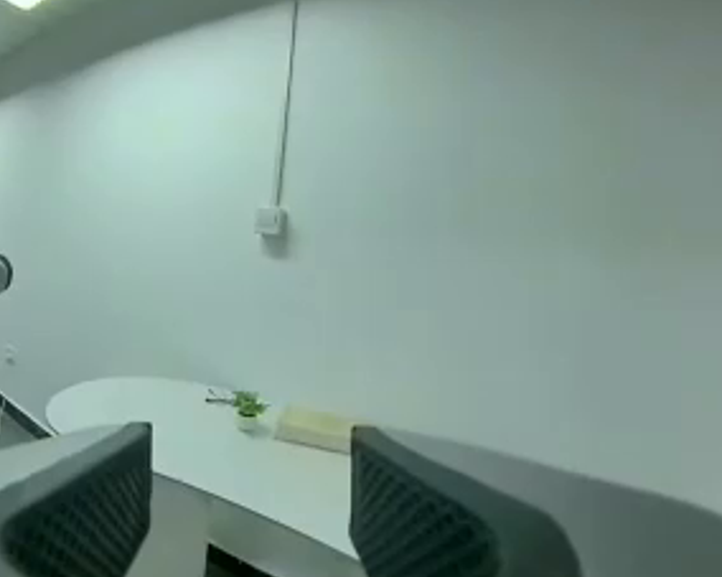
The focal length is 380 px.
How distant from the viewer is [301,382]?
3.895 ft

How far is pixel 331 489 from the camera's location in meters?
0.766

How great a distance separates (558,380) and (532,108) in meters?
0.708

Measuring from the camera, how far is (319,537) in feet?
2.019

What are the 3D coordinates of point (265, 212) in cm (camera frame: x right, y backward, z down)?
(-29.0, -115.3, -23.6)

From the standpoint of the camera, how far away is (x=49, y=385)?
59.79 inches

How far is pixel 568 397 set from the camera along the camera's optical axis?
3.320ft

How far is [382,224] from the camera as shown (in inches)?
43.83

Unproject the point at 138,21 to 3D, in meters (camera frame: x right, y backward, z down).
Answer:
(-0.976, -1.318, -1.262)

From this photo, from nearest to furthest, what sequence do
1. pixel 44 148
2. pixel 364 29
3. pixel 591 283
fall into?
pixel 591 283, pixel 364 29, pixel 44 148

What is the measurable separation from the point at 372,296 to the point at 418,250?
0.593 feet

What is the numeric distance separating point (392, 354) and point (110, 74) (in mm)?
1732

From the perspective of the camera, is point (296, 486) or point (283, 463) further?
point (283, 463)

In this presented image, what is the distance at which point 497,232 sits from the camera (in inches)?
40.97

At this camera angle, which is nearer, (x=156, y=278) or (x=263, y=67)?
(x=263, y=67)

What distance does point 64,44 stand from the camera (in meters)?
1.458

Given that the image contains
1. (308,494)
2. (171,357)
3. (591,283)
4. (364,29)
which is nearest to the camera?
(308,494)

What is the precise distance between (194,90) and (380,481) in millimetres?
1538

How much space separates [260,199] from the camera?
3.940ft

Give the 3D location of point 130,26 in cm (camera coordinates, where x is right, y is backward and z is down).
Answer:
(-102.6, -132.9, -125.3)

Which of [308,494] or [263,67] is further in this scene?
[263,67]

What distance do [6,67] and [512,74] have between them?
308.0 cm

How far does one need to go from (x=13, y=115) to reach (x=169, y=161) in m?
1.546
